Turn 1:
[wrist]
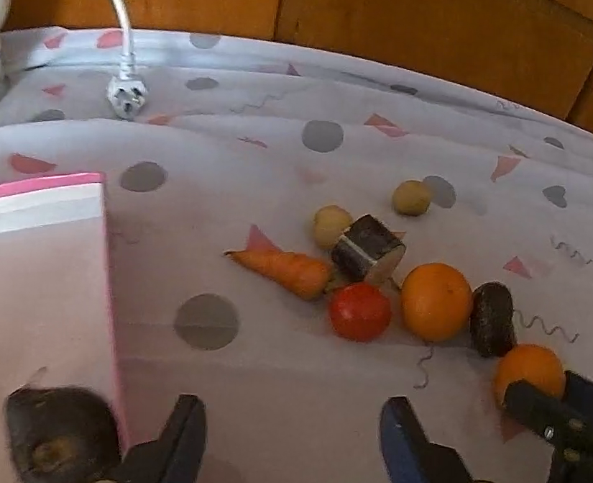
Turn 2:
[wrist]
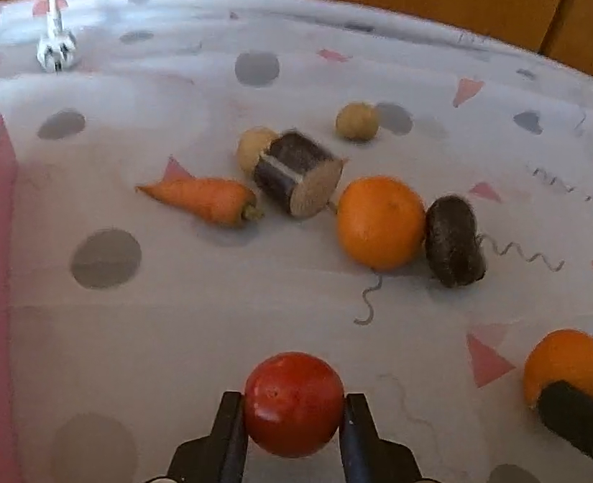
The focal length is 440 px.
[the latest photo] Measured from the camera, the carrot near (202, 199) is 19 centimeters away.
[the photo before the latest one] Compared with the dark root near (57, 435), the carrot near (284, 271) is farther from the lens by 10 centimeters.
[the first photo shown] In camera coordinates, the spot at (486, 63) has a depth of 44 centimeters.
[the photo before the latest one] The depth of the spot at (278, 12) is 41 centimeters.
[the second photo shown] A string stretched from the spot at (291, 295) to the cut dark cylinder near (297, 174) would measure 5 centimeters.
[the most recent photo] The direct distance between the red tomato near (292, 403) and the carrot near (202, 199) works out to 11 centimeters.
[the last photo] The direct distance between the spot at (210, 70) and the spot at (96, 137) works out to 9 centimeters.
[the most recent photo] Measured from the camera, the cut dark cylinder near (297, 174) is 19 centimeters away.
